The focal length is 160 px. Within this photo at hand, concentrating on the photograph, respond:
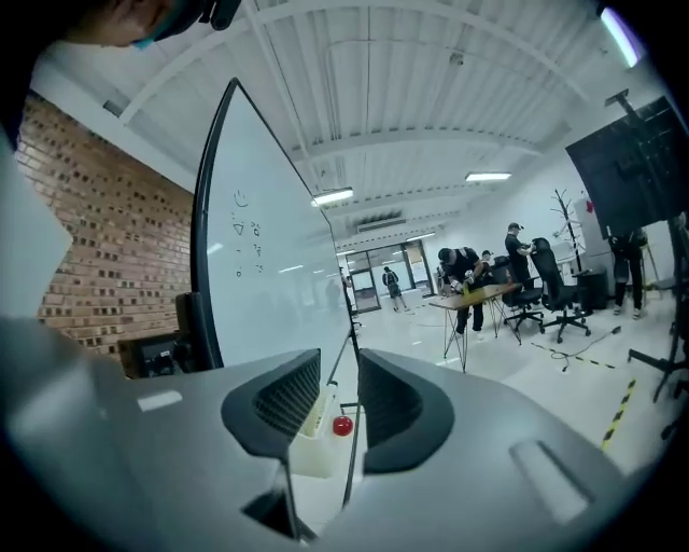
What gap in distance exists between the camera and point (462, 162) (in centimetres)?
208.8

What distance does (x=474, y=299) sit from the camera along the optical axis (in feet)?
4.124

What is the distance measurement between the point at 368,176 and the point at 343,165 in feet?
1.658

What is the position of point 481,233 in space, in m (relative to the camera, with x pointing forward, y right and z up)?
(3.258, 3.376, 0.978)

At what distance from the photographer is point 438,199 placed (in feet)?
10.302

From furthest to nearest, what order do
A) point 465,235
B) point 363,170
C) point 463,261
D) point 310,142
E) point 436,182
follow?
point 465,235 → point 436,182 → point 363,170 → point 463,261 → point 310,142

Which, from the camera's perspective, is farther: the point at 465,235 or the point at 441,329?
the point at 465,235

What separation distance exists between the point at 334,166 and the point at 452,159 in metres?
1.923

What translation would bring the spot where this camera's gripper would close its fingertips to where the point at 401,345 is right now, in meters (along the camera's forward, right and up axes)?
(2.101, 0.832, -1.014)

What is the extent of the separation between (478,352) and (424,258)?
2822 mm

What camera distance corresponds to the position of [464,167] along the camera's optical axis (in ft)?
7.364

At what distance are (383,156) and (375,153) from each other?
0.522 feet

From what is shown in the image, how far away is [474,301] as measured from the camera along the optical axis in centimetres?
118.6

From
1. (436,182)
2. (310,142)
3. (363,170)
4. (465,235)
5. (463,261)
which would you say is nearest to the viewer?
(310,142)

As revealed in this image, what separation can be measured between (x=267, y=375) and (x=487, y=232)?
15.749 feet

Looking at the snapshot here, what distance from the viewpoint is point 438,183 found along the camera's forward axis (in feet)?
9.044

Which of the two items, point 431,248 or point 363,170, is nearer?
point 363,170

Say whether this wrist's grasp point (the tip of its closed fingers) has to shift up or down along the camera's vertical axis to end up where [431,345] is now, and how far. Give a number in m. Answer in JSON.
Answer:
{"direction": "down", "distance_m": 0.917}

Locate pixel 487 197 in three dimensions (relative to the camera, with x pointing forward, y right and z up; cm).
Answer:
(308.4, 356.5, 188.6)

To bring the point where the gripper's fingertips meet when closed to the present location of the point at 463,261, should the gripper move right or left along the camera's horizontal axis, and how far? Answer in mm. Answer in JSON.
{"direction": "right", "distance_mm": 1455}

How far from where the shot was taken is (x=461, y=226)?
3.555 metres

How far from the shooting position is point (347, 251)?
380.3cm

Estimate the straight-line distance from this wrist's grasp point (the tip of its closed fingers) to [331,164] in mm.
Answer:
2300

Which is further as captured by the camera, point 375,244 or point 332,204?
point 375,244

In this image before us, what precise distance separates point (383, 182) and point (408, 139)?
1087mm

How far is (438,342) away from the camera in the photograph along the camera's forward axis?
193.4cm

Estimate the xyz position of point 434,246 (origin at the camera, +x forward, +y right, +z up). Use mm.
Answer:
(3800, 2273, 679)
